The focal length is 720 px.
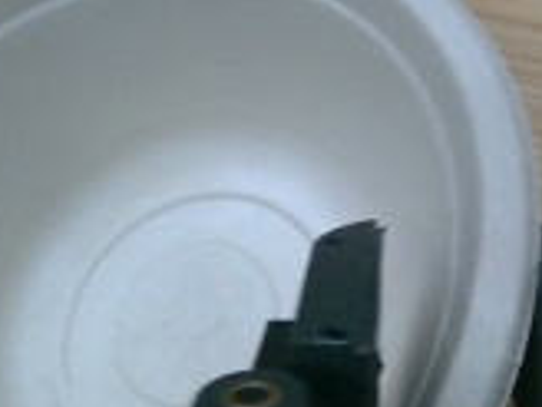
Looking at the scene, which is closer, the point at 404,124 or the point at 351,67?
the point at 404,124

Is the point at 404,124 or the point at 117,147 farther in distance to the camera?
the point at 117,147

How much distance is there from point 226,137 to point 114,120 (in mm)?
24

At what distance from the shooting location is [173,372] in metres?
0.133

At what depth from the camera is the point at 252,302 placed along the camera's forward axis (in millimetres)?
138

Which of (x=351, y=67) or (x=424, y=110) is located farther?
(x=351, y=67)

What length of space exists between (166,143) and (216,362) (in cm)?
5.3

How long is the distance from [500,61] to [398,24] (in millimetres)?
20

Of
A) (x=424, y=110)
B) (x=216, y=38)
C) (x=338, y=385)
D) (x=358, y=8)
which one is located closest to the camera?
(x=338, y=385)

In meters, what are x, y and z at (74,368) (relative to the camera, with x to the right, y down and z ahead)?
(-0.038, 0.033, 0.147)

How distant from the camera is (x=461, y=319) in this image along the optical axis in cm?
7.8

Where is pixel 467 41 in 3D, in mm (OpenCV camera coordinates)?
(31, -25, 110)

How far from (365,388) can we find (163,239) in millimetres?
96

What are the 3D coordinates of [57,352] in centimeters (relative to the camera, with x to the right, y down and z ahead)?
(-4.3, 3.0, 15.4)

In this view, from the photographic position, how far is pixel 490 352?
7.4 cm

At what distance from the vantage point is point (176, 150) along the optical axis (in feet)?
0.535

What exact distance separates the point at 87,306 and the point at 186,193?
0.103 ft

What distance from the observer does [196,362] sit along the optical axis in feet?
0.438

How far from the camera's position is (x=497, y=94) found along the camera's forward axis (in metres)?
0.104

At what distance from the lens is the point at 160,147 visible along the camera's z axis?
0.536 ft

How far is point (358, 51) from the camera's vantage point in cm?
13.4

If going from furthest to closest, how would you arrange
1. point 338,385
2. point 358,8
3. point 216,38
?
point 216,38 → point 358,8 → point 338,385

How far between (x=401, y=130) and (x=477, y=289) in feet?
0.138
